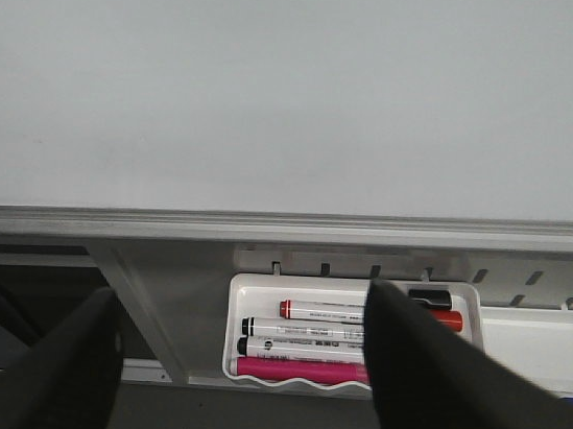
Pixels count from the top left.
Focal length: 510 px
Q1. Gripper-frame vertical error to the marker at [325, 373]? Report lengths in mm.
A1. The gripper's vertical error to the marker at [325, 373], expressed in its own frame, is 200 mm down.

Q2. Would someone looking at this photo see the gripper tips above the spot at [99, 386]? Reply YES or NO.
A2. YES.

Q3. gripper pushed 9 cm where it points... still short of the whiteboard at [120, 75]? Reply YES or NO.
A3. YES

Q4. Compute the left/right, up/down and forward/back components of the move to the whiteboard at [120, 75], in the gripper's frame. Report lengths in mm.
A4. The gripper should go 66 mm to the left, 27 mm up and 187 mm forward.

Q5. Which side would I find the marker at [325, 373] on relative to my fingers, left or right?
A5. The answer is right.

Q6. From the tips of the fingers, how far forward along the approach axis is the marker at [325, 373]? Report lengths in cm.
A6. Looks like 21.3 cm.

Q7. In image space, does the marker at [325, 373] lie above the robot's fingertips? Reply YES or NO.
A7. NO.

